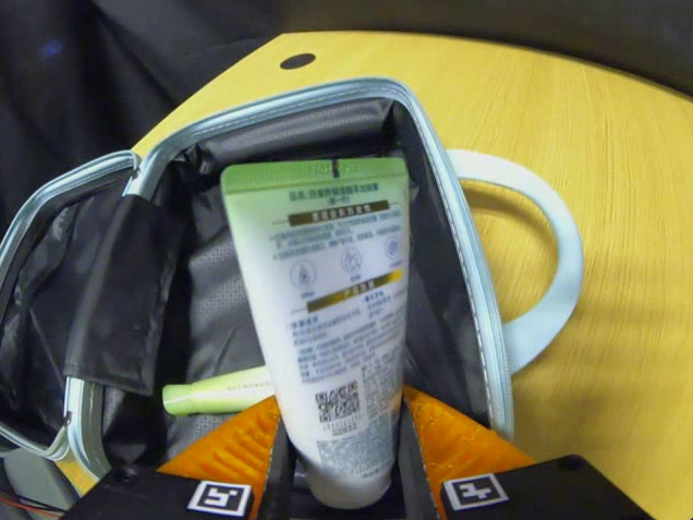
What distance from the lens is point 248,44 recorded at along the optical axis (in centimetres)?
57.5

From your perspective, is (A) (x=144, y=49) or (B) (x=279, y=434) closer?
(B) (x=279, y=434)

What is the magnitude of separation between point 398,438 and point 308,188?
105mm

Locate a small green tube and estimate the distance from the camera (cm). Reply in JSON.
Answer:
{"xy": [211, 395], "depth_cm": 17.8}

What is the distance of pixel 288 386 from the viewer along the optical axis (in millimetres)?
89

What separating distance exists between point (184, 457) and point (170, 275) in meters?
0.187

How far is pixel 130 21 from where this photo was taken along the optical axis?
0.505m

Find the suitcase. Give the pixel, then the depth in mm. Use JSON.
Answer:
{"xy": [457, 255], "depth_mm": 169}

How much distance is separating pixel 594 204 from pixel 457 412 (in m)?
0.224

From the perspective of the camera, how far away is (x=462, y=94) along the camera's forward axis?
1.104 ft

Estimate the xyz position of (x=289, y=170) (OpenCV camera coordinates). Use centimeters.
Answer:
(-1.2, -2.2, 7.2)

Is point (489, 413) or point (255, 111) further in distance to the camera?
point (255, 111)

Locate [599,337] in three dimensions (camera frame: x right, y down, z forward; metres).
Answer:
(0.160, 0.058, 0.175)

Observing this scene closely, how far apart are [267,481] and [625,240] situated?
278 millimetres

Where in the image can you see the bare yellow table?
[680, 277]

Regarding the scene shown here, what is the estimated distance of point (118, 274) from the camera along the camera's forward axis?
0.207 metres

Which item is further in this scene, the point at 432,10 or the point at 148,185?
the point at 432,10

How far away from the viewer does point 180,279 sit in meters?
0.253

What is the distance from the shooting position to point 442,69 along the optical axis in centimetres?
37.5

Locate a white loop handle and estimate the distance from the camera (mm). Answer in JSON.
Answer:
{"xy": [568, 270], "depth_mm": 174}

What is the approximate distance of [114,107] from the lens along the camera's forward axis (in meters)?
0.706
